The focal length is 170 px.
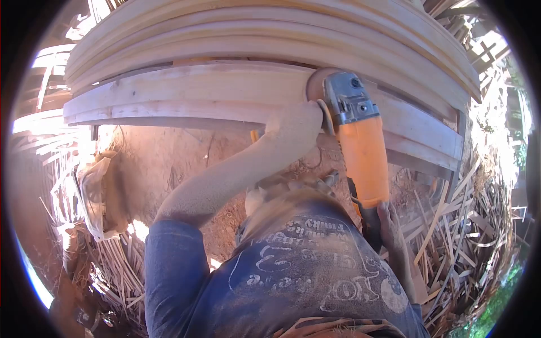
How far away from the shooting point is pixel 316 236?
10.28 inches

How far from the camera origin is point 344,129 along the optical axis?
0.269 metres

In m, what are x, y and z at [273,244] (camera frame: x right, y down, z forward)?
(-0.003, 0.095, 0.221)

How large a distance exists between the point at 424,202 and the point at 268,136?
1774mm

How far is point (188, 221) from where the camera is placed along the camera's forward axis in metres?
0.238

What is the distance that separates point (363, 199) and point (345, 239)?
9.0 cm

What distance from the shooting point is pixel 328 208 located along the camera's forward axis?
1.174ft

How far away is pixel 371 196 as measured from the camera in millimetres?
288

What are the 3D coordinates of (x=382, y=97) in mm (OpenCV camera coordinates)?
(284, -203, 363)

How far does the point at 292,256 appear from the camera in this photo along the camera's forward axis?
0.648ft

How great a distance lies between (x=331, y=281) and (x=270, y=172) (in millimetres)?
167

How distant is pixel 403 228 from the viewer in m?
1.303

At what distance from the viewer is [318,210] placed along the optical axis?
33.8 centimetres

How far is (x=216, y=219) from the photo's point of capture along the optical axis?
4.548ft

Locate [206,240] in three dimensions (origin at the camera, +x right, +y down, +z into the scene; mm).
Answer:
(-634, 611, 1423)

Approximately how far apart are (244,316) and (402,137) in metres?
0.518
